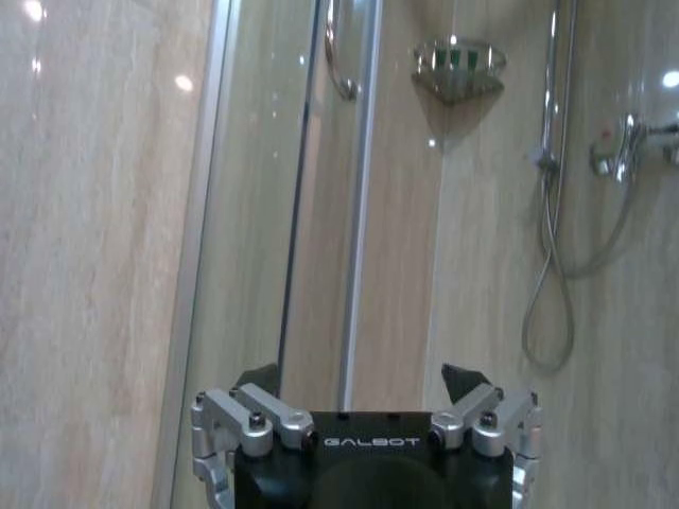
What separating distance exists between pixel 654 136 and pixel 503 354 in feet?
1.745

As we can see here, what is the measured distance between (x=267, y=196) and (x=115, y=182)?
311mm

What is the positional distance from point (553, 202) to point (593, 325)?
0.876 feet

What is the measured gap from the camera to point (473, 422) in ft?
0.469

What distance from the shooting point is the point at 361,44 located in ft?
1.395

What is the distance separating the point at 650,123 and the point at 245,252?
99.8cm

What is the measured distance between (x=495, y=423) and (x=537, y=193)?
3.357 ft

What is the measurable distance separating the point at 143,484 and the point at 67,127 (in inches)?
20.12

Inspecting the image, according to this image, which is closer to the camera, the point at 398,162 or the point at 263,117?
the point at 263,117

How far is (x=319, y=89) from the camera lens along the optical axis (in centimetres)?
44.0

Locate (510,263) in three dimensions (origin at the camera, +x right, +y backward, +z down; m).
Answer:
(0.506, -1.039, 0.013)

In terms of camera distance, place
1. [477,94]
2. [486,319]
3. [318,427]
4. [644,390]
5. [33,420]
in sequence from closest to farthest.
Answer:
[318,427] → [33,420] → [644,390] → [486,319] → [477,94]

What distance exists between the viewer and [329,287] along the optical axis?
95.4cm

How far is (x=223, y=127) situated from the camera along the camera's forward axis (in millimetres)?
730

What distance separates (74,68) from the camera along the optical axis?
0.600 m

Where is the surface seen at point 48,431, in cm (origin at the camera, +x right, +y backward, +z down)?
(-49.8, -58.3, 22.1)

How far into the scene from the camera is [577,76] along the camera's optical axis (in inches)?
37.95

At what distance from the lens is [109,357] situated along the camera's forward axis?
635mm

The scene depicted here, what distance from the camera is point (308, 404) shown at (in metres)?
0.893

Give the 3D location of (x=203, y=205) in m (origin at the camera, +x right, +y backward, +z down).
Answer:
(-0.288, -0.712, -0.082)

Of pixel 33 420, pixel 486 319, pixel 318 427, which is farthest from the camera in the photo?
pixel 486 319

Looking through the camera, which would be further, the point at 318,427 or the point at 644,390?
the point at 644,390

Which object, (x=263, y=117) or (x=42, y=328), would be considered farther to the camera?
(x=263, y=117)
